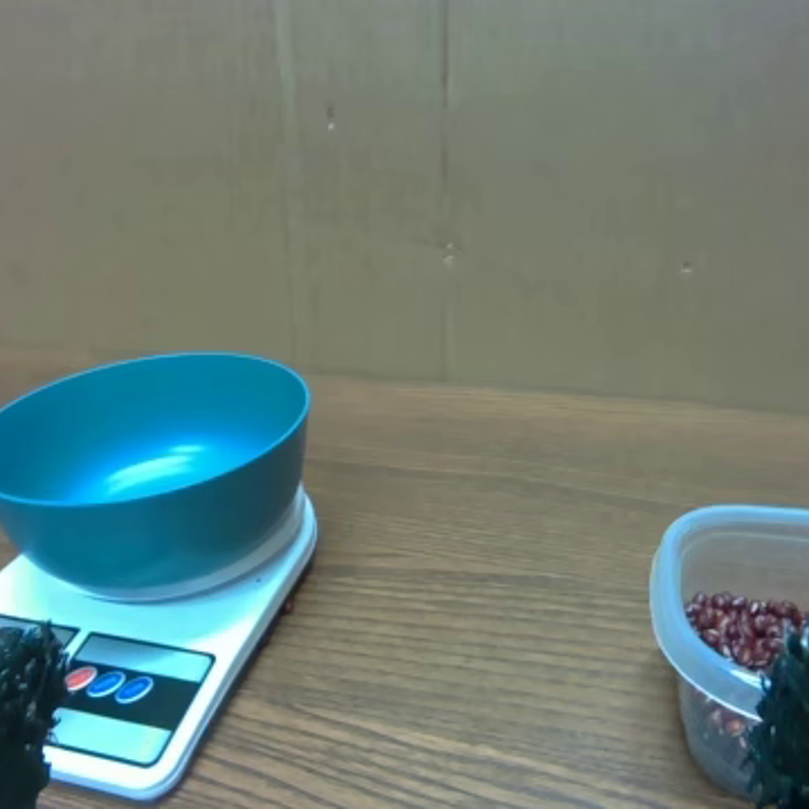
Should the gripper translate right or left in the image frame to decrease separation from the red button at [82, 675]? left
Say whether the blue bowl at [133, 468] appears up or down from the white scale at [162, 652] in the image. up
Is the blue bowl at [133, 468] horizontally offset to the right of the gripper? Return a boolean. False
